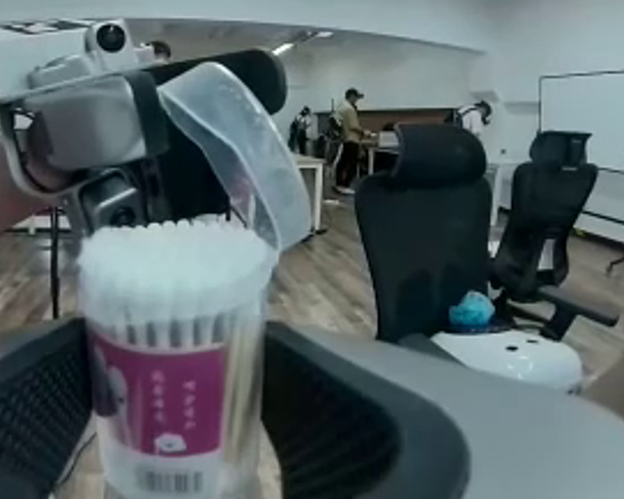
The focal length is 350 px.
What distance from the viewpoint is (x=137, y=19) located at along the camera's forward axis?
2.530 meters

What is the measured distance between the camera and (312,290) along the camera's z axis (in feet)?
8.490

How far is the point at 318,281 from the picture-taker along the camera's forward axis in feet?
9.001

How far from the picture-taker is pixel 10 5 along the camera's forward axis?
185.2 centimetres

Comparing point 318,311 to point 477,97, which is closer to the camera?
point 318,311

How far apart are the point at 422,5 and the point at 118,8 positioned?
364.4cm

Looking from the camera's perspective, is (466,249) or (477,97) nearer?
(466,249)

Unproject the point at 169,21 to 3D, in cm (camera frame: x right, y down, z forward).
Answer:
(-128.3, -222.5, 270.6)

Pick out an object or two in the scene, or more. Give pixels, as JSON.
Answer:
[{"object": "lid", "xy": [233, 143]}, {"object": "cotton swab container", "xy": [176, 373]}]

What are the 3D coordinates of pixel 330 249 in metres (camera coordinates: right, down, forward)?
(0.172, 0.001, 3.411)

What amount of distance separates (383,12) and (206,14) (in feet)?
7.015

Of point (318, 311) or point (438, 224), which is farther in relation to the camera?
point (318, 311)

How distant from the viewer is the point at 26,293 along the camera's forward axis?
1.780 m

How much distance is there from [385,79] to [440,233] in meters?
6.051

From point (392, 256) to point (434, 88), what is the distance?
5265 millimetres

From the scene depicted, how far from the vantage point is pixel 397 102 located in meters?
5.999

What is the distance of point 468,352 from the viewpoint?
0.874m

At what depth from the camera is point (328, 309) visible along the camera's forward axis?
2.368 metres
